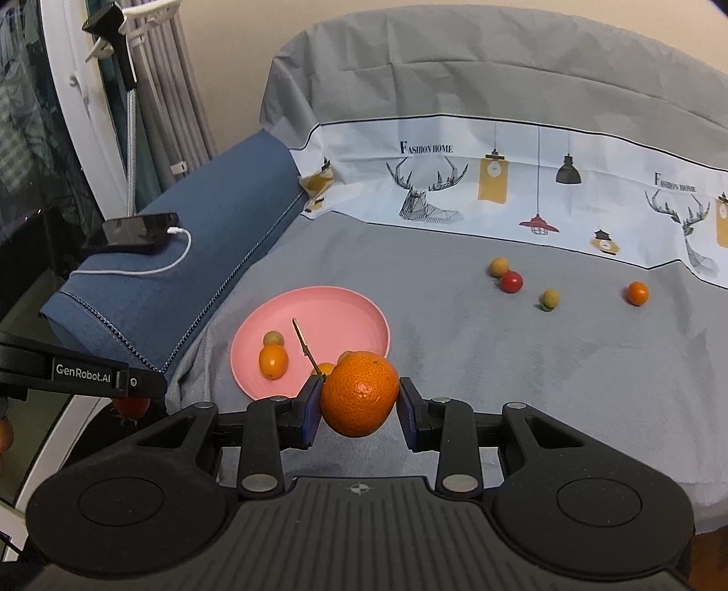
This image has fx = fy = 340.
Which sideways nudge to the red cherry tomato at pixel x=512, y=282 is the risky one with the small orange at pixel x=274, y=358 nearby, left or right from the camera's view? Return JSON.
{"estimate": "left"}
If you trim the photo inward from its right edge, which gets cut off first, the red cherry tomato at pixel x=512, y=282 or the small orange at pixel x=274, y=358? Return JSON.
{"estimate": "the red cherry tomato"}
